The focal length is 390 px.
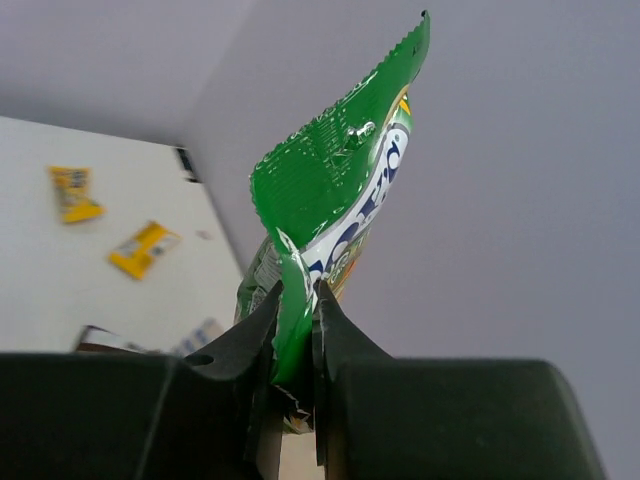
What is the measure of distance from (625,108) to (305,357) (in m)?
0.503

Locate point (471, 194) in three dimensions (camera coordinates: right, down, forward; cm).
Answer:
(20.7, -7.0, 53.4)

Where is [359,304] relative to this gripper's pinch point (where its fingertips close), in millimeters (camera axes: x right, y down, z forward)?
(72, 82, 510)

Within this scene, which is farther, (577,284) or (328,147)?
(577,284)

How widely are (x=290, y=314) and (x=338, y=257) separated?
0.104 ft

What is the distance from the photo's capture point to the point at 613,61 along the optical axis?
43.0cm

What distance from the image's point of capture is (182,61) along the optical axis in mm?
819

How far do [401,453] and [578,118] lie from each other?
21.32 inches

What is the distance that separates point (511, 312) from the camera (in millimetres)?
506

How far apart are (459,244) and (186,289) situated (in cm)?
49.1

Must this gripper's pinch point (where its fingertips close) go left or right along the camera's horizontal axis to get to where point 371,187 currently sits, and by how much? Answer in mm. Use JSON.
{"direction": "right", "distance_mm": 22}

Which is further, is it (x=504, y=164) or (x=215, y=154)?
(x=215, y=154)

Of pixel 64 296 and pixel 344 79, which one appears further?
pixel 344 79

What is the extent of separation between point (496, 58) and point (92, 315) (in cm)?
68.5

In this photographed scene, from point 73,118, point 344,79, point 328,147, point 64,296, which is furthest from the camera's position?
point 73,118

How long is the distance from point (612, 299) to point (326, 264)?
461 millimetres

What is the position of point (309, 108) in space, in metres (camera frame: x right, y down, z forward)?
(-0.020, -0.253, 0.720)

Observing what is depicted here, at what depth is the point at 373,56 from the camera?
0.631m

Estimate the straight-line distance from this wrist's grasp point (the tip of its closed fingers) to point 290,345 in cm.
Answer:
5.4

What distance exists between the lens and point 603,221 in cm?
44.0

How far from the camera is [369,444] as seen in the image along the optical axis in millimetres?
33

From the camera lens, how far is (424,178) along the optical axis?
0.577 meters

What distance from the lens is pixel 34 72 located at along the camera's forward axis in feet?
2.305

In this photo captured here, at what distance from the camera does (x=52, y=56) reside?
0.694 metres

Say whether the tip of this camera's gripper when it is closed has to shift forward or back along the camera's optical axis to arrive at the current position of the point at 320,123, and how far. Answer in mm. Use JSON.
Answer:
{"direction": "back", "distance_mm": 34}

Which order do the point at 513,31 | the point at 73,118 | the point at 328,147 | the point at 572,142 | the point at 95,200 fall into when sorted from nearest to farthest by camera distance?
the point at 328,147 → the point at 572,142 → the point at 513,31 → the point at 95,200 → the point at 73,118

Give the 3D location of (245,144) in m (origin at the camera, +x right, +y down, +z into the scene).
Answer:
(-0.160, -0.217, 0.837)
